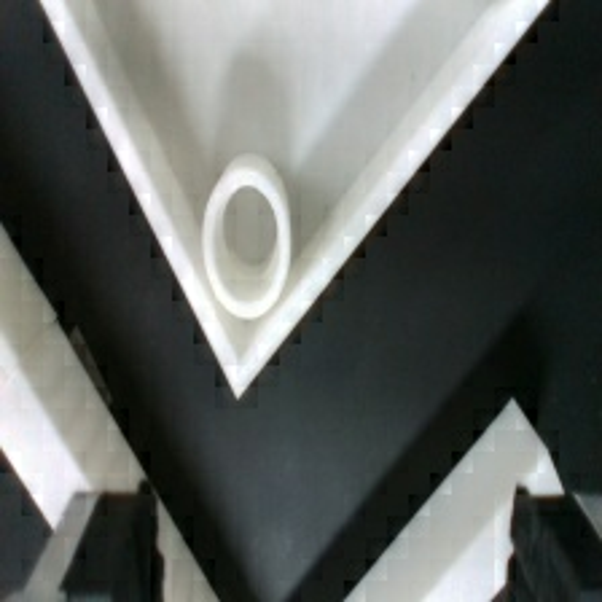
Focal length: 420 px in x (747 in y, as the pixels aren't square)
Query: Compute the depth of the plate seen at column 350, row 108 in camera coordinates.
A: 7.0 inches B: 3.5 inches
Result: A
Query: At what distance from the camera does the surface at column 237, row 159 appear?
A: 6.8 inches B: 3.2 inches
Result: A
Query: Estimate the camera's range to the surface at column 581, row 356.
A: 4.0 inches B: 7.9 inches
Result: B
